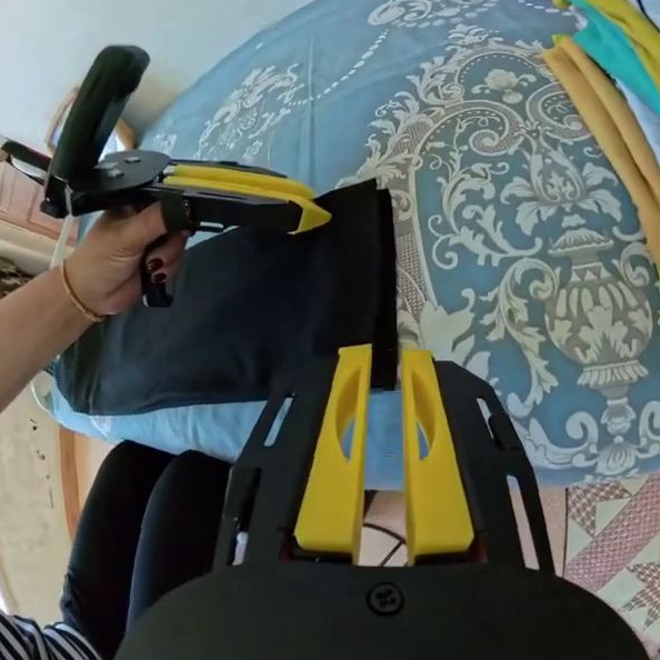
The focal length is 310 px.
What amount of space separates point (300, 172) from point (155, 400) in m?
0.26

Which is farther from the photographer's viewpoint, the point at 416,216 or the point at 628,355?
the point at 416,216

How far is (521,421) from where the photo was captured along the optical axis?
12.8cm

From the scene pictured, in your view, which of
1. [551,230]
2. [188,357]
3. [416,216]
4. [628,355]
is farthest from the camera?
[188,357]

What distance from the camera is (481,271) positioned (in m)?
0.16

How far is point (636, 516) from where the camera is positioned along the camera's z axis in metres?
0.31

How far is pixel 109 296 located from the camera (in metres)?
0.20

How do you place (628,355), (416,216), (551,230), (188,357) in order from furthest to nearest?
(188,357), (416,216), (551,230), (628,355)

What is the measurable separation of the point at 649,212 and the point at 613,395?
0.10m

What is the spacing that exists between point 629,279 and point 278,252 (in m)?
0.23

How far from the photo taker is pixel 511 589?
0.118 feet

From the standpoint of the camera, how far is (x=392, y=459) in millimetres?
164

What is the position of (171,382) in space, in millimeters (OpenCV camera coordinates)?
(-152, 47, 281)

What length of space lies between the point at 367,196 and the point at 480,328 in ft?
0.40

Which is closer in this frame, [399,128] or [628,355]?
[628,355]

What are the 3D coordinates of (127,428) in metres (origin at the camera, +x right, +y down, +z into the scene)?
(-0.265, 0.116, 0.352)

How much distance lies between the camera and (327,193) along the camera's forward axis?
231mm

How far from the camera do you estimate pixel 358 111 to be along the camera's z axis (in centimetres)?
25.5

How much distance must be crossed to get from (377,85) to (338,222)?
171 mm

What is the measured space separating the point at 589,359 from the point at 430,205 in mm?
133

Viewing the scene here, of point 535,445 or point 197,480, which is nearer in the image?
point 535,445

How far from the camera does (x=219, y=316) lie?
0.869ft

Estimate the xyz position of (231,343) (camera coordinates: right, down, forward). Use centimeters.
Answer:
(-7.8, 1.0, 24.6)
